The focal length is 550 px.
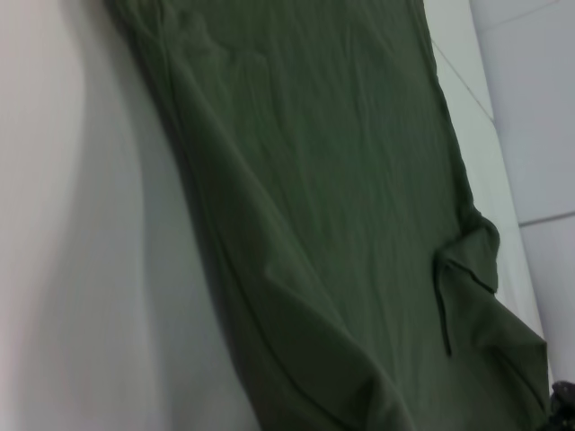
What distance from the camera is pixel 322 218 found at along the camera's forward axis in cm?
32.4

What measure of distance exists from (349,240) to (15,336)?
0.228 m

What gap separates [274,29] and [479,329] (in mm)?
338

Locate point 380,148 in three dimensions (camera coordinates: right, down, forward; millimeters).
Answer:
(80, -57, 442)

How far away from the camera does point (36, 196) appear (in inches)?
6.75

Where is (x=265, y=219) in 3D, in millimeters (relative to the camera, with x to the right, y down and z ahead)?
(-8, 0, 271)

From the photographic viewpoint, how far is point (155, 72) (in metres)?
0.224

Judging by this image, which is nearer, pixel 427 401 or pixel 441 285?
pixel 427 401

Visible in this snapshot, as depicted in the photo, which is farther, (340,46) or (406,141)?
(406,141)

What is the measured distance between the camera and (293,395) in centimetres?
25.1

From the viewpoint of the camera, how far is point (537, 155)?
0.950 meters

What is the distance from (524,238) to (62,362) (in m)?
0.917

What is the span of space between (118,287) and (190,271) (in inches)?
1.46

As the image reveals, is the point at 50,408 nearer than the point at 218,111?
Yes

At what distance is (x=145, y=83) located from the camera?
22.6cm

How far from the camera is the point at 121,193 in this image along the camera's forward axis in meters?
0.201

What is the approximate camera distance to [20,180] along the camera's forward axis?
0.168 meters

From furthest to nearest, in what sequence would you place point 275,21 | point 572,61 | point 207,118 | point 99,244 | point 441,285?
point 572,61 > point 441,285 > point 275,21 > point 207,118 > point 99,244

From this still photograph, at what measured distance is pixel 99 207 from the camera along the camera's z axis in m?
0.191

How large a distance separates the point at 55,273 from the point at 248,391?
0.102m

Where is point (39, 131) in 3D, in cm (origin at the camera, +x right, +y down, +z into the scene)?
(-7.8, -2.8, 17.9)

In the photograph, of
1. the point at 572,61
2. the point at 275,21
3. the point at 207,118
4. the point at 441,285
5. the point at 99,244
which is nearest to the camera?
the point at 99,244

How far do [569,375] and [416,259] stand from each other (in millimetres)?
592
